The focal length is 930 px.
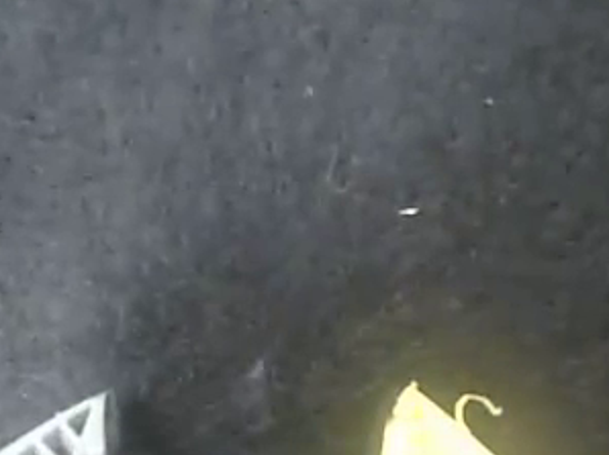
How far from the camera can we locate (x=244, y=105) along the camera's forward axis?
0.12 meters

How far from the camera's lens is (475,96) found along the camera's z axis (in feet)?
0.39

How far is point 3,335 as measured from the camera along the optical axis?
119mm

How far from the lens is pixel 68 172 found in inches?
4.62

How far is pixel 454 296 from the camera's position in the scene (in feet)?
0.40

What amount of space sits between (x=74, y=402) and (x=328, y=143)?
1.88 inches

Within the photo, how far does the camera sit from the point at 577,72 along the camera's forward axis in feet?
0.39

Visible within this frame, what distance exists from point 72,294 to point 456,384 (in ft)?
0.17

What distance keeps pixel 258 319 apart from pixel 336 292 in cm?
1.1

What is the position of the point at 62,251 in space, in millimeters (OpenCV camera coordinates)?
(-31, 3, 118)

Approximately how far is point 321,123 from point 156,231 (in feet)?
0.08

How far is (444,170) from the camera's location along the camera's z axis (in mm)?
120

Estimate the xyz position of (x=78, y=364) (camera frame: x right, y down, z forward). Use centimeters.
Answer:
(-3.0, 1.8, 12.0)

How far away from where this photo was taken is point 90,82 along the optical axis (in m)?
0.12

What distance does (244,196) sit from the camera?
119 millimetres

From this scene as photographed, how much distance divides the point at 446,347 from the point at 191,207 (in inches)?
1.49

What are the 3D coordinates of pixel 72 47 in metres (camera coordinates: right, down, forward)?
(-0.029, -0.023, 0.116)

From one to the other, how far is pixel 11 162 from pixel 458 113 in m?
0.06
